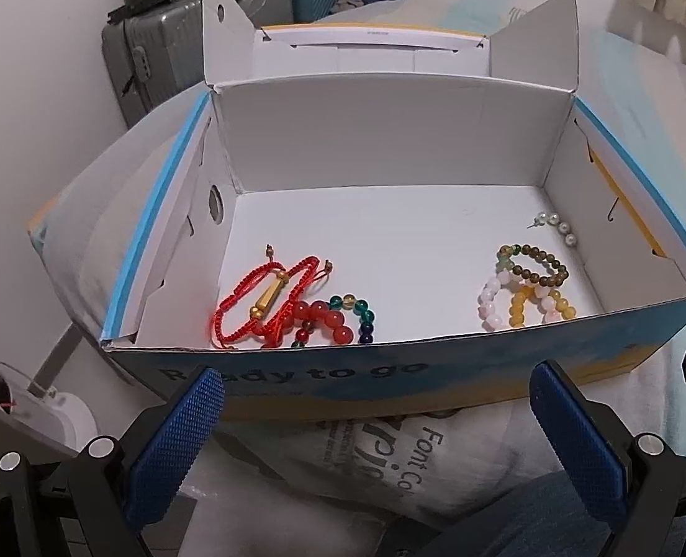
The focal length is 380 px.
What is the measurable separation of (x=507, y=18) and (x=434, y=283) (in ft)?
3.210

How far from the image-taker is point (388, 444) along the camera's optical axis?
257 mm

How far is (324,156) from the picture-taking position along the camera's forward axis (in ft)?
1.122

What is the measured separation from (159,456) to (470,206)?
0.343 m

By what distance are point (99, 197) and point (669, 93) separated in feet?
3.996

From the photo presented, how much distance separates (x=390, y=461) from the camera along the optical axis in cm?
26.0

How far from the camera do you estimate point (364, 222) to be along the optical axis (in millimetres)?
342

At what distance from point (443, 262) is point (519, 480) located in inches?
7.32

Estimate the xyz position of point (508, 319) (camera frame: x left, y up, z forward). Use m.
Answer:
(-0.127, -0.032, 0.276)

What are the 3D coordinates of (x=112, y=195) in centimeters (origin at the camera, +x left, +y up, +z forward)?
(27.9, 9.6, 39.2)

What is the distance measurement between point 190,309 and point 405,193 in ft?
0.754

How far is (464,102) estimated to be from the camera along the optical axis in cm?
29.9

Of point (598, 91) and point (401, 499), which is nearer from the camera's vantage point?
point (401, 499)

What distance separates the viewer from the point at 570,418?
0.260ft

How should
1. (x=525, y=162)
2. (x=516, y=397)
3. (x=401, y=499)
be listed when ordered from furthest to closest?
(x=525, y=162)
(x=401, y=499)
(x=516, y=397)

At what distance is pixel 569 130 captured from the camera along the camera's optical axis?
0.300 m

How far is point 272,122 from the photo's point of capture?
1.016 ft

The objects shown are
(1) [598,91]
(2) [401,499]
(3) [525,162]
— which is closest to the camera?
(2) [401,499]

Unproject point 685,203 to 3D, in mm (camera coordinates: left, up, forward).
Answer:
(-474, 101, 364)

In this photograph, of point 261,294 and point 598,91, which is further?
point 598,91

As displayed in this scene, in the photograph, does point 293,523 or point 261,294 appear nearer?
point 261,294

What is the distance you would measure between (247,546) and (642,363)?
30.84 inches

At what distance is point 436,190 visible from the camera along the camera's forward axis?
367mm
